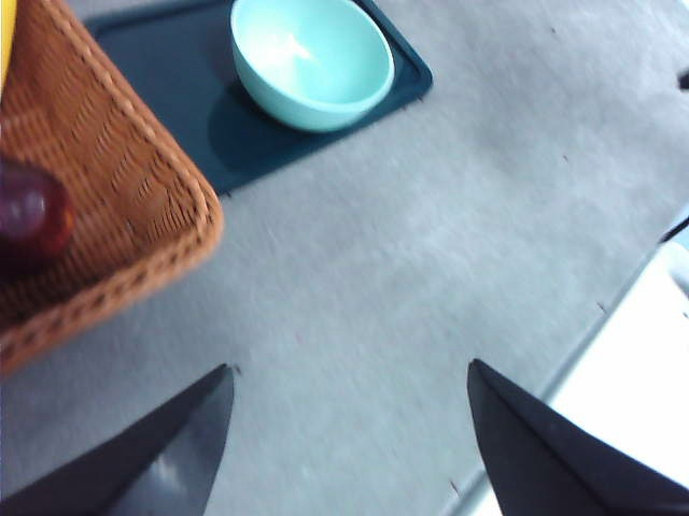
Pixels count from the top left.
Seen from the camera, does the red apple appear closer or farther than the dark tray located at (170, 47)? Closer.
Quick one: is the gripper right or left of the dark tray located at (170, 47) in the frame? Right.
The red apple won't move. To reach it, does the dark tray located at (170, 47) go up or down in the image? Down.
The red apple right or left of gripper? Left.
